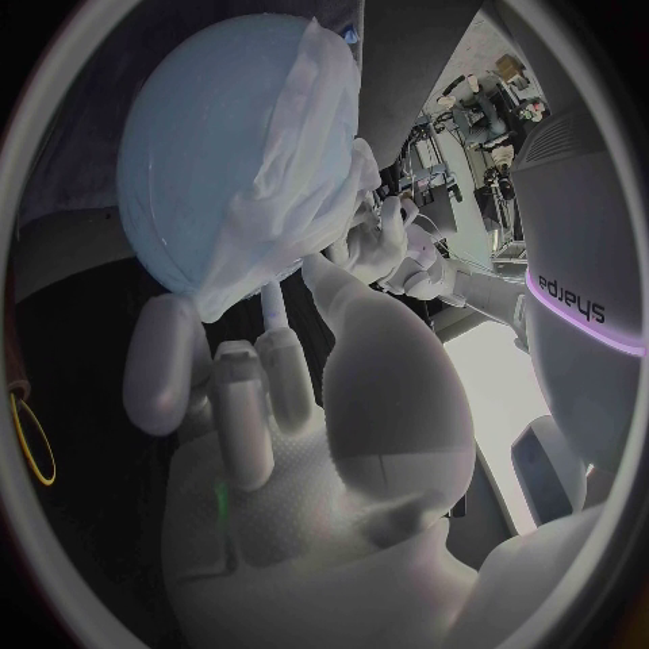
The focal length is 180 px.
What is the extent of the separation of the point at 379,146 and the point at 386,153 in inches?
2.88

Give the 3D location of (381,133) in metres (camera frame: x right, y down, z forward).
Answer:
(0.149, -0.362, 0.326)

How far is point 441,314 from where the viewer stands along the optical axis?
112.71 inches

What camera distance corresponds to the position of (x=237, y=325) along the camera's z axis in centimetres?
89.9

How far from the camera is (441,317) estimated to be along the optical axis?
9.285ft

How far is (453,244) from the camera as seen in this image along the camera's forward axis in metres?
2.390

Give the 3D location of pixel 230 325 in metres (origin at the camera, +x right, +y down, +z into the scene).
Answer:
(-0.443, 0.005, 0.852)

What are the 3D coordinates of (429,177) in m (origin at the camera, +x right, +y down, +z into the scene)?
(0.840, -0.893, 1.069)

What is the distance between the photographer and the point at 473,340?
2067mm

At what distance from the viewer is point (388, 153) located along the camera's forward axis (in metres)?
0.444

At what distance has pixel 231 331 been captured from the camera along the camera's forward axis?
2.768 ft

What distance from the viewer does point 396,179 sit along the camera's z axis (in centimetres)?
65.9

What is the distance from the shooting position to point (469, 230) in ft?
7.368

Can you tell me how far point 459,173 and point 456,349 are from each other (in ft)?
7.379
